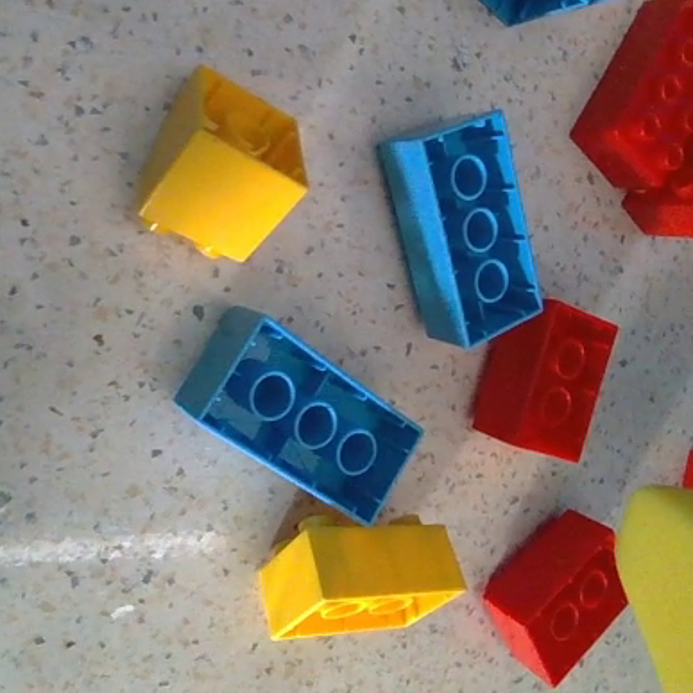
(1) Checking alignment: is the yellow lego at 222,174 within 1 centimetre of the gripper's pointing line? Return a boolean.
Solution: False
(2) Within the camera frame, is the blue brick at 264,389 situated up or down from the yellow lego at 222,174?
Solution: Down.
